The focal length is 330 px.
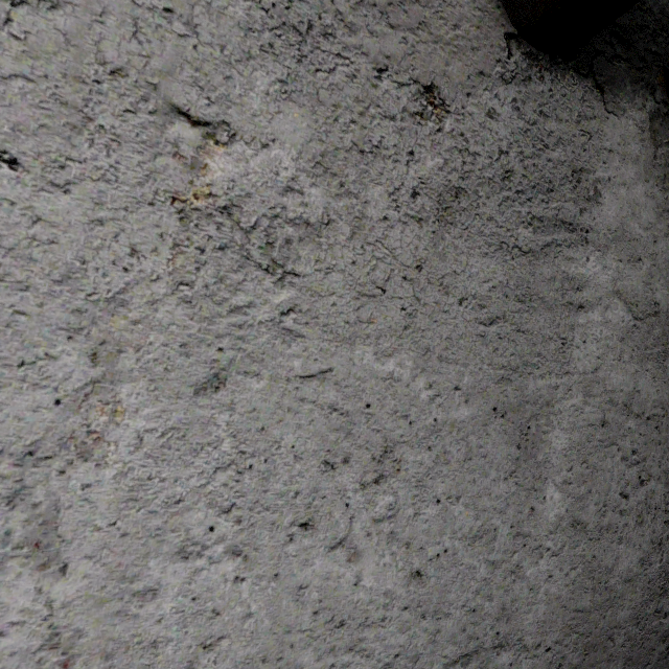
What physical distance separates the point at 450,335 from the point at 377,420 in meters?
0.47

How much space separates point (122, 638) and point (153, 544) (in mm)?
302

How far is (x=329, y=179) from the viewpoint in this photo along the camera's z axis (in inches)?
48.1

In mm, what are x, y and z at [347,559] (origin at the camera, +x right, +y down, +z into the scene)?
(50, 870, 1292)

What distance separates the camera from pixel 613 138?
1.65 metres

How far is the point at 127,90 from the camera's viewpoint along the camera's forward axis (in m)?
1.02

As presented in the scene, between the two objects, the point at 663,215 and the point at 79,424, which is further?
the point at 663,215

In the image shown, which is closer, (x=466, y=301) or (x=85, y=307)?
(x=85, y=307)

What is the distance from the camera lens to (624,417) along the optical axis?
1.74 m

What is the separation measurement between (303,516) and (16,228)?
4.22ft

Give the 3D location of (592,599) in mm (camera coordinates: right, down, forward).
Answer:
(1317, 1355, 1710)

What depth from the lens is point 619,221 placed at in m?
1.68

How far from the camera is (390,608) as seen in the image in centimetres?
136

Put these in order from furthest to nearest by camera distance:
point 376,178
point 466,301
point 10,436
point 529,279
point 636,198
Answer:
point 636,198 → point 529,279 → point 466,301 → point 376,178 → point 10,436

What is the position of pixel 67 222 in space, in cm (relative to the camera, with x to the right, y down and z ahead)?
(-79, -33, 99)

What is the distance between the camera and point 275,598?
3.97ft

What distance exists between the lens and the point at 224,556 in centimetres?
115

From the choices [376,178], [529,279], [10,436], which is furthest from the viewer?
[529,279]

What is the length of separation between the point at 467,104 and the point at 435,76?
0.57ft

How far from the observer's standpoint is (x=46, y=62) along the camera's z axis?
0.96 metres

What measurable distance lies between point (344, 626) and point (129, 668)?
0.74m

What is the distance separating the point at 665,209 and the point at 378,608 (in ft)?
7.92

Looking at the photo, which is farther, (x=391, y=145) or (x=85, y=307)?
(x=391, y=145)
